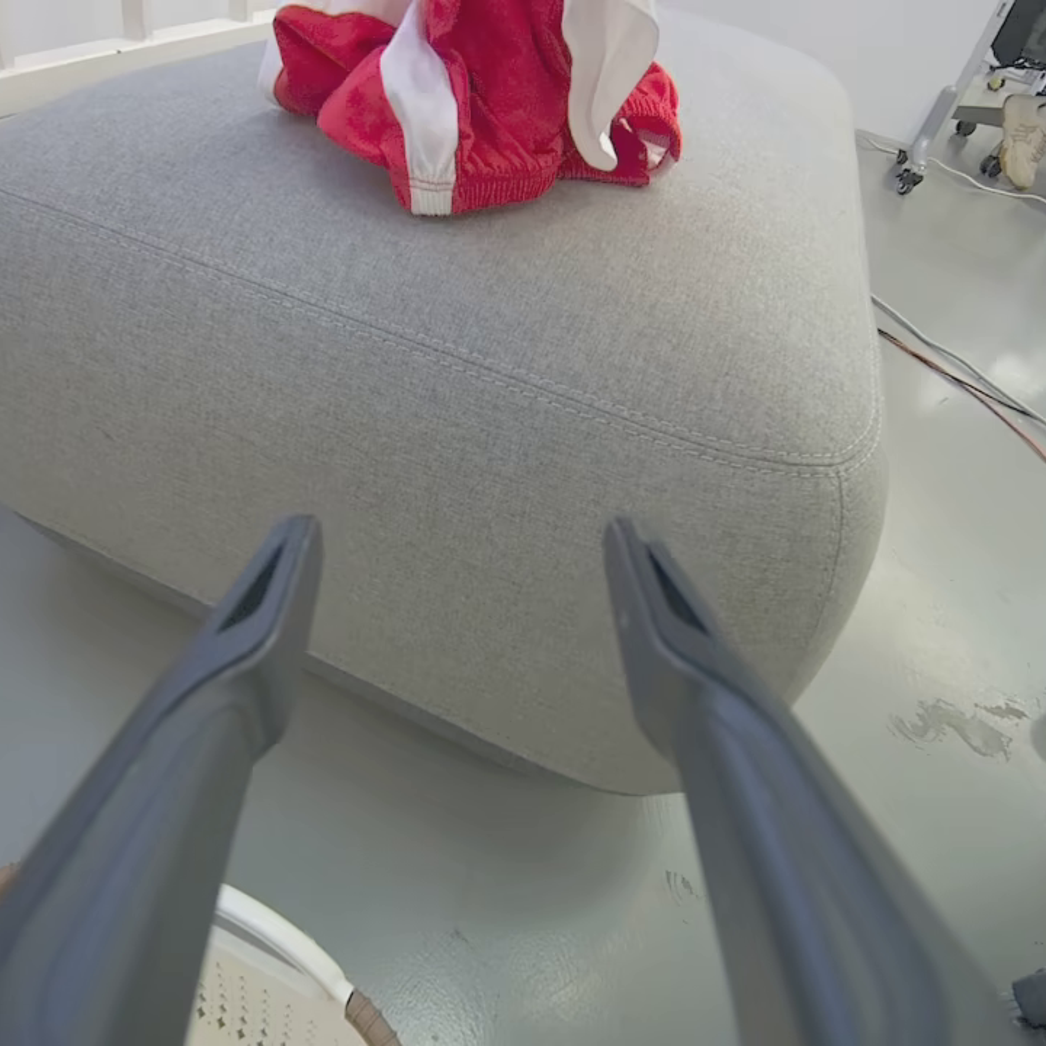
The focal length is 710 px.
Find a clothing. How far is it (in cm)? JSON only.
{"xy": [493, 96], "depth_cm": 30.2}
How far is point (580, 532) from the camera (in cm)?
29.7
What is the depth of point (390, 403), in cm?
30.2
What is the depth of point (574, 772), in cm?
38.5
